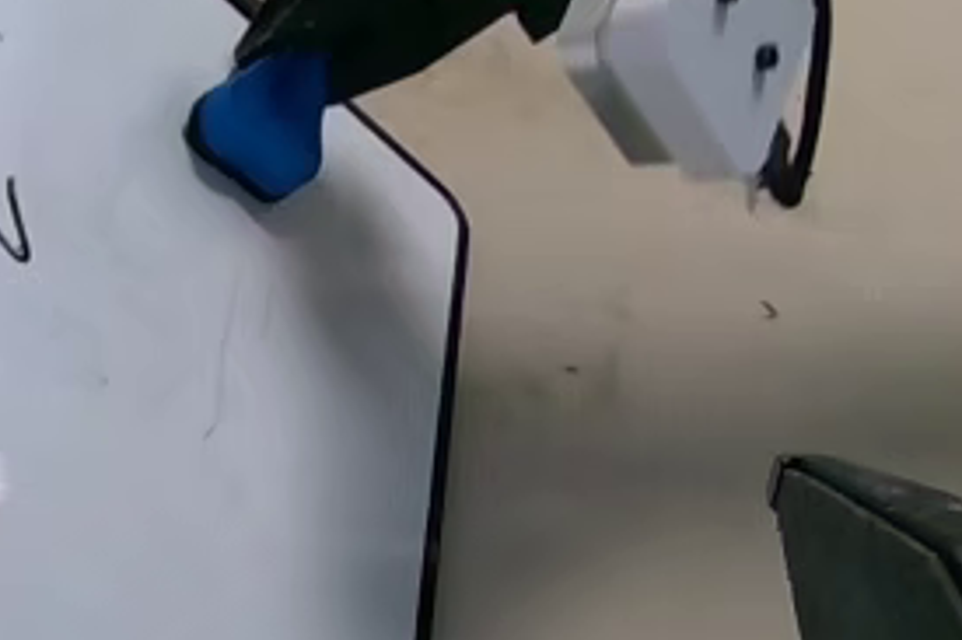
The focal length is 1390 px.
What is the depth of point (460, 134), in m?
0.47
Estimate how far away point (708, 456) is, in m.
0.36
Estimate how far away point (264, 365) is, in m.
0.32
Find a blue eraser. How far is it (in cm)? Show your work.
Location: (257, 127)
Opposite edges: (249, 189), (262, 60)
Size in pixels = √((262 - 249)² + (189 - 60)²) = 130 px
Physical size ≈ 3.1 cm
Depth = focal length × physical size / size in pixels = 1390 × 3.1 / 130 = 33.1 cm
